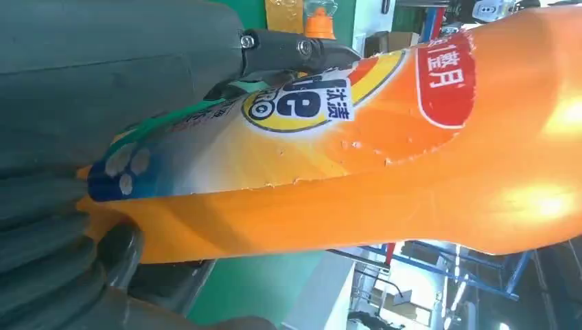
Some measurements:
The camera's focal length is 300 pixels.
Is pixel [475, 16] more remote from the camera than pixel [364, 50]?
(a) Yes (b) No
a
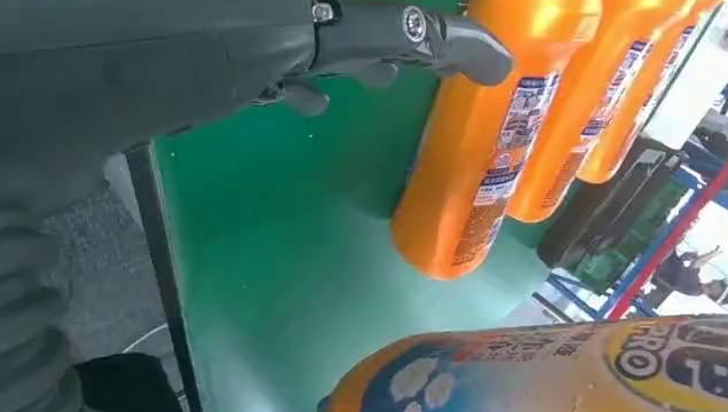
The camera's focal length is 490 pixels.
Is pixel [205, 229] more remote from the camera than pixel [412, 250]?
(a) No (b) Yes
a
